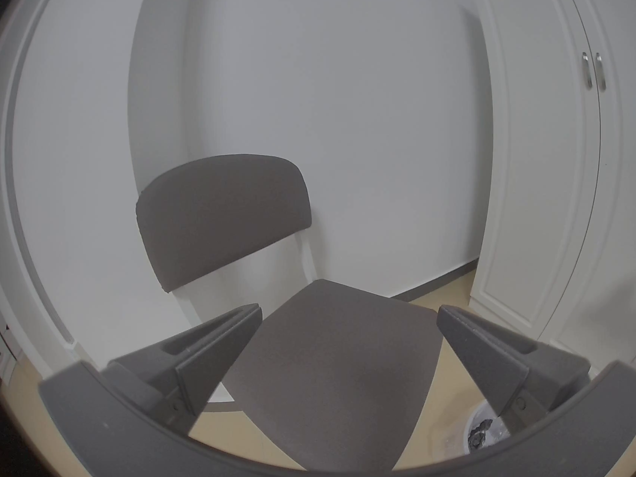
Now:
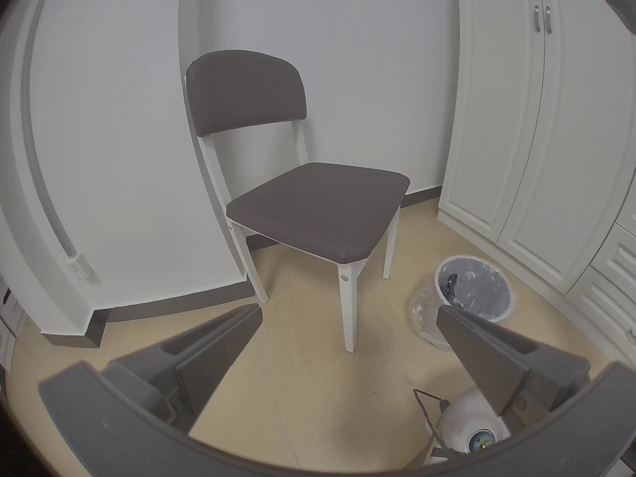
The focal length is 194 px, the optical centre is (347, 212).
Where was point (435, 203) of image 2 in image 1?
[466, 287]
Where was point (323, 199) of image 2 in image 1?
[330, 379]
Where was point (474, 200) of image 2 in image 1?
[513, 293]
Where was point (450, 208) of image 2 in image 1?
[484, 299]
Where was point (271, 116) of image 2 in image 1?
[263, 243]
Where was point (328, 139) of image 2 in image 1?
[342, 236]
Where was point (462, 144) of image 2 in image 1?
[499, 229]
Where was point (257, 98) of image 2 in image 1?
[241, 225]
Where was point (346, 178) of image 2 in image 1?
[363, 325]
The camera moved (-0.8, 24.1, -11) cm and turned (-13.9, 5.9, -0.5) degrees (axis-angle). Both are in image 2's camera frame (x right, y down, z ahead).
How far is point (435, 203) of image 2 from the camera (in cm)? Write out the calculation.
Match in image 1: (466, 287)
Lens distortion: too large to triangulate
Depth by eye ~ 131.4 cm
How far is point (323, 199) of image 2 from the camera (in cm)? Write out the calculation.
Match in image 1: (330, 379)
Lens distortion: too large to triangulate
Depth by eye ~ 42.8 cm
